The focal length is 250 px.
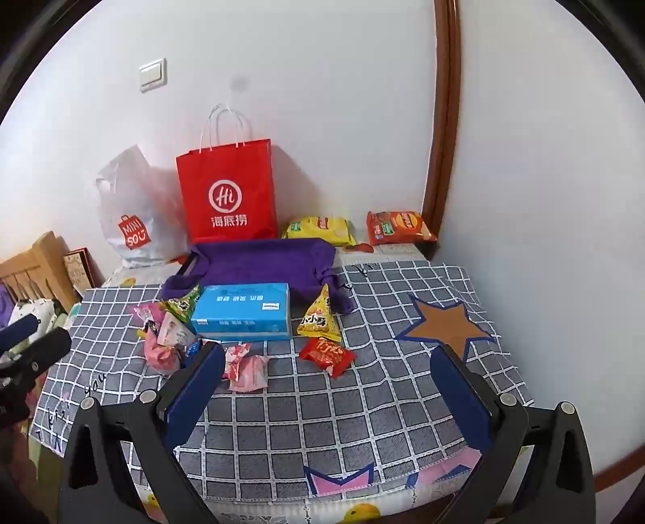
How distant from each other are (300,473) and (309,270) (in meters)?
0.400

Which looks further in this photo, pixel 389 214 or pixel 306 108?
pixel 389 214

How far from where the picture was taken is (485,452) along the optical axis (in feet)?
0.157

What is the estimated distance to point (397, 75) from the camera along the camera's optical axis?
48.6 cm

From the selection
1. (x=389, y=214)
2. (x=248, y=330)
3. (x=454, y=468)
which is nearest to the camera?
(x=454, y=468)

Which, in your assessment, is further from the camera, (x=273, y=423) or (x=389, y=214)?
(x=389, y=214)

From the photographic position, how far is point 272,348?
0.370m

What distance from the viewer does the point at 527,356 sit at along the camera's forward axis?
36.2cm

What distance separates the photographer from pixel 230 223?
57.9cm

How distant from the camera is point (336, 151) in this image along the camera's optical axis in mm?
610

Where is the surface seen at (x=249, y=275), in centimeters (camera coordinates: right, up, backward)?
(-17.3, -0.2, -53.0)

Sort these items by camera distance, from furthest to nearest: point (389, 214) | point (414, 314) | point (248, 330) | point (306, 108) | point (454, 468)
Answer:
1. point (389, 214)
2. point (306, 108)
3. point (414, 314)
4. point (248, 330)
5. point (454, 468)

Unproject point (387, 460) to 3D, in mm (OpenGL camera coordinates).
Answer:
(70, -217, -225)

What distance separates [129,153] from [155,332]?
1.424 feet

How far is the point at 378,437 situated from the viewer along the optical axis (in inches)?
9.81

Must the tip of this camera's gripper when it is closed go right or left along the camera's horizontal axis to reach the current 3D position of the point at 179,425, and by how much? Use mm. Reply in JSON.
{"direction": "left", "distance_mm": 48}

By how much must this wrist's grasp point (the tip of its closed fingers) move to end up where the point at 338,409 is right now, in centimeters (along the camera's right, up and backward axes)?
(1.3, -13.7, -15.6)

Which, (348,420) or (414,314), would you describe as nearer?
(348,420)

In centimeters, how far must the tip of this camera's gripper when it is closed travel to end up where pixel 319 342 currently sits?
24.2

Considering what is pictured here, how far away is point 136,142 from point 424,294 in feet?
2.787

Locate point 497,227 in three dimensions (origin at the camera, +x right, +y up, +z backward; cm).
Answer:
(38.2, 10.5, -45.7)

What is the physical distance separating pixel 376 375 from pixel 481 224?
44.9 centimetres

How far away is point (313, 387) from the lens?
12.17 inches

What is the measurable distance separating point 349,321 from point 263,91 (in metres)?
0.573

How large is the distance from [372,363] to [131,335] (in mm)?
444

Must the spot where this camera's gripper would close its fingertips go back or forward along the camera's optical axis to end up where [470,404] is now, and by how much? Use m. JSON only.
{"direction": "back", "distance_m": 0.063}

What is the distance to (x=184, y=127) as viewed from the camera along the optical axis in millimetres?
491
